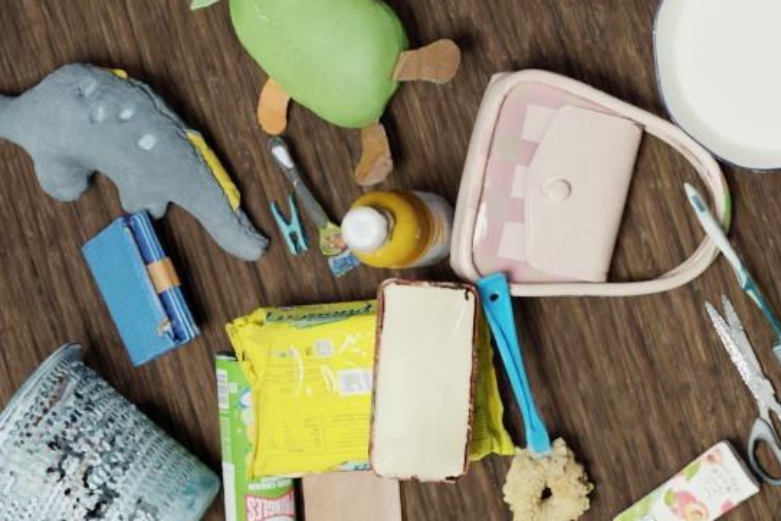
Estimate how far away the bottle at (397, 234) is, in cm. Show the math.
Opposite edges: (341, 229), (452, 229)
Real size across the line of sight ≈ 9.5 cm
Size in pixels = 452 - 341 = 111 px
Focal length ≈ 1320 px
Depth = focal length * real size / size in pixels = 1320 * 9.5 / 111 = 113.0 cm
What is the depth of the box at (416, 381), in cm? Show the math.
Opposite edges: (428, 281), (418, 480)
Real size across the line of sight ≈ 16.9 cm
Size in pixels = sqrt((428 - 418)^2 + (480 - 281)^2) = 199 px
Depth = focal length * real size / size in pixels = 1320 * 16.9 / 199 = 112.1 cm
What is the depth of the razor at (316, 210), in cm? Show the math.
Opposite edges: (270, 139), (349, 272)
Real size across the line of sight ≈ 14.4 cm
Size in pixels = sqrt((349 - 270)^2 + (272 - 139)^2) = 155 px
Depth = focal length * real size / size in pixels = 1320 * 14.4 / 155 = 122.6 cm
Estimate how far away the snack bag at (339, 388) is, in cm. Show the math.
Opposite edges: (253, 397), (498, 373)
Real size across the line of sight ≈ 22.2 cm
Size in pixels = sqrt((498 - 253)^2 + (397 - 373)^2) = 246 px
Depth = focal length * real size / size in pixels = 1320 * 22.2 / 246 = 119.1 cm
